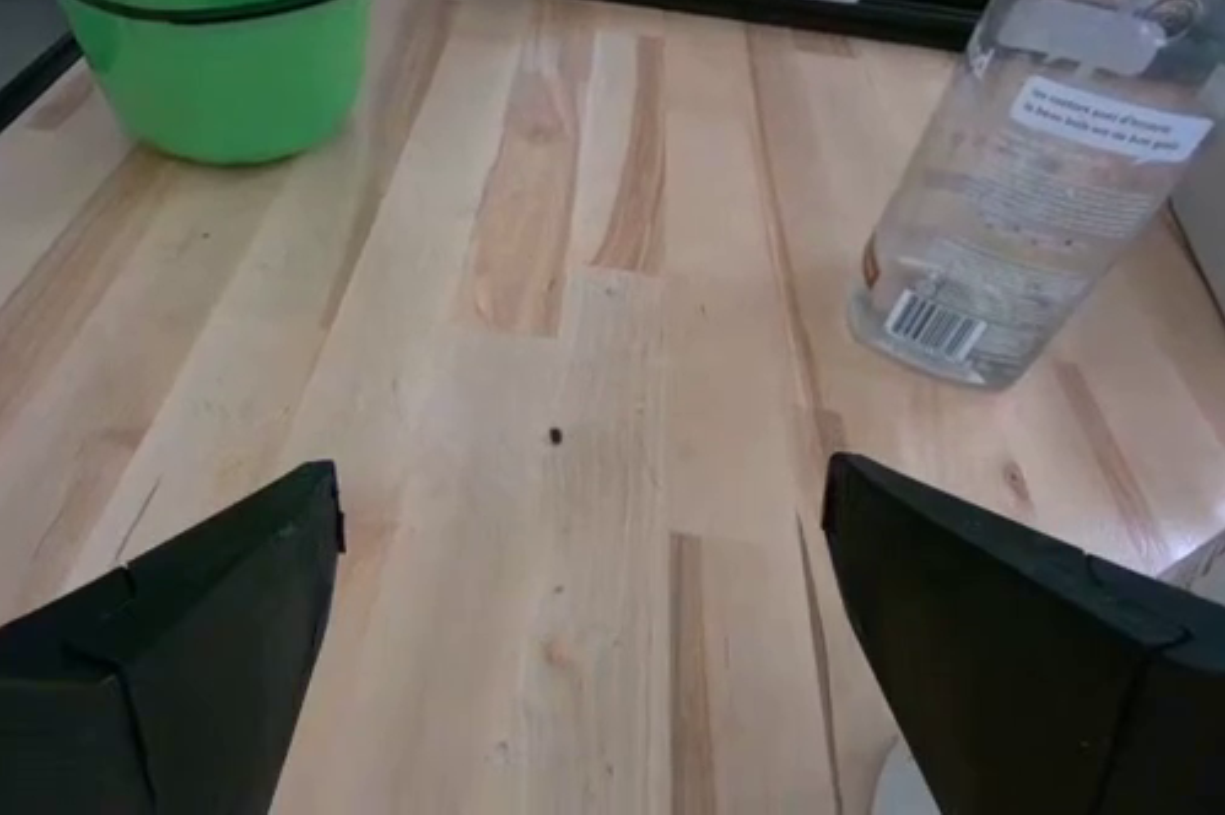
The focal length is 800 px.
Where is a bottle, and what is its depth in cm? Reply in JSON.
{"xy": [1135, 28], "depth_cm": 21.4}
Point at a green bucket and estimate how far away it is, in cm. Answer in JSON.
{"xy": [219, 15], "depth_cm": 29.4}
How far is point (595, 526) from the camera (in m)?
0.26
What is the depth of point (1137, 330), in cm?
35.4
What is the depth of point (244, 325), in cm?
30.7
